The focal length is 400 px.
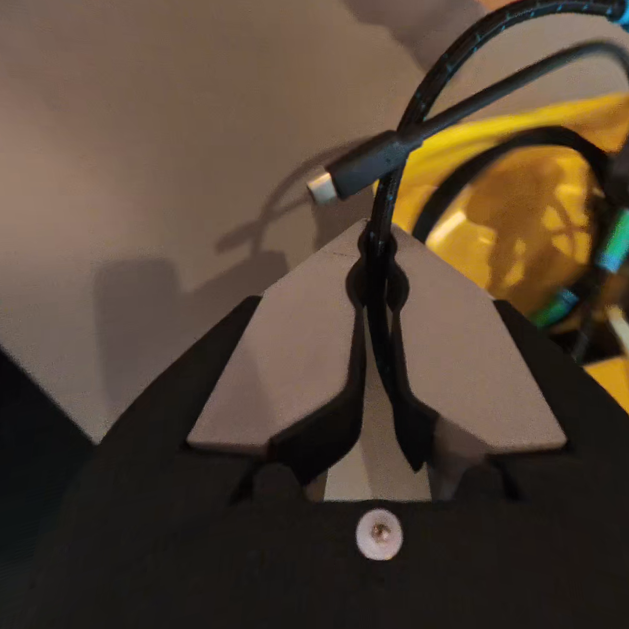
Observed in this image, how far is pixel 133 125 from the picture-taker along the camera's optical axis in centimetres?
28.5

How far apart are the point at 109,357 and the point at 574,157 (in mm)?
374

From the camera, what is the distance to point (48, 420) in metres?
0.41

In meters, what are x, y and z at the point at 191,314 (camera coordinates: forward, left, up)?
(0.305, 0.085, 0.004)

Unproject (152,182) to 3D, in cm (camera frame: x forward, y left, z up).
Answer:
(29.1, 11.2, 9.6)

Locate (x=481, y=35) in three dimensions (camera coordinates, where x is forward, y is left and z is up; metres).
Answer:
(0.097, -0.047, 0.079)

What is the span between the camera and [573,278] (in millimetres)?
280

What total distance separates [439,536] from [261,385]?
40 millimetres

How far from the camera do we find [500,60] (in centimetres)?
25.9

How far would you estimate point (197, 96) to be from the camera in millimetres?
279

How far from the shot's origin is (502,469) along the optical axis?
6.1cm

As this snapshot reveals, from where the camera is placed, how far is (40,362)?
316 mm

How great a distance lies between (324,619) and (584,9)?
6.20 inches

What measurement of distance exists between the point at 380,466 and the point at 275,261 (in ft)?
0.57

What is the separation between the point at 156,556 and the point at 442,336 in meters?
0.06

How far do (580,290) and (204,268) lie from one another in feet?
0.82

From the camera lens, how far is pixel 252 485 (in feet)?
0.21

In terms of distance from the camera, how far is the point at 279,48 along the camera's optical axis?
0.27 metres
